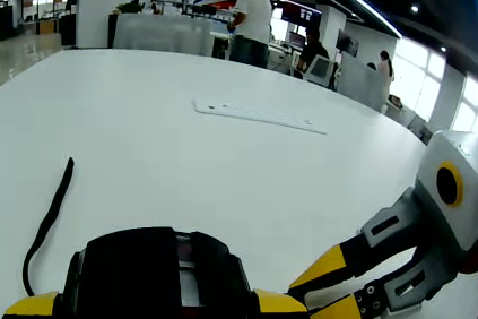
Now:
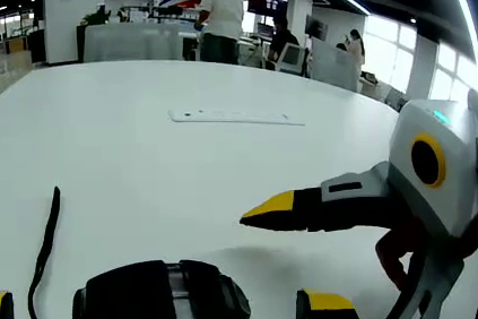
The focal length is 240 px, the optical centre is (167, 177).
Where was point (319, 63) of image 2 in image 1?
[346, 79]
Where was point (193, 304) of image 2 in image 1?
[198, 278]
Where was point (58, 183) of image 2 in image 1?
[72, 155]
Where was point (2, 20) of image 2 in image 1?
[35, 1]
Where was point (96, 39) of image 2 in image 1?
[127, 27]
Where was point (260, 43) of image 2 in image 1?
[290, 52]
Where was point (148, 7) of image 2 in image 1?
[182, 3]
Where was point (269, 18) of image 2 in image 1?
[302, 28]
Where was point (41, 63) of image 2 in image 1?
[70, 47]
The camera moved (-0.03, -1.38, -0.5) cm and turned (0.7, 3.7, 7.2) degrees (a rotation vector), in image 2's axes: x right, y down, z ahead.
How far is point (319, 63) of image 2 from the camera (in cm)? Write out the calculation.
In image 1: (346, 79)
Lens distortion: too large to triangulate
Depth ≈ 120.7 cm
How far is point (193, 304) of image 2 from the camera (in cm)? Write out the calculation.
In image 1: (198, 278)
Lens distortion: too large to triangulate
Depth ≈ 7.8 cm
